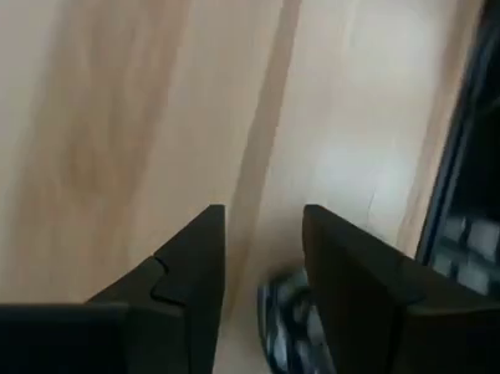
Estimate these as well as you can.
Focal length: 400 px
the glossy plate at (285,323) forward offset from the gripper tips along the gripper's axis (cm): 5
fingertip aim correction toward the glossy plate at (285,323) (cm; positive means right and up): 2, -8
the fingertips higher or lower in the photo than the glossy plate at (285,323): higher
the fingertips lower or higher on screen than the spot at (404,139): lower
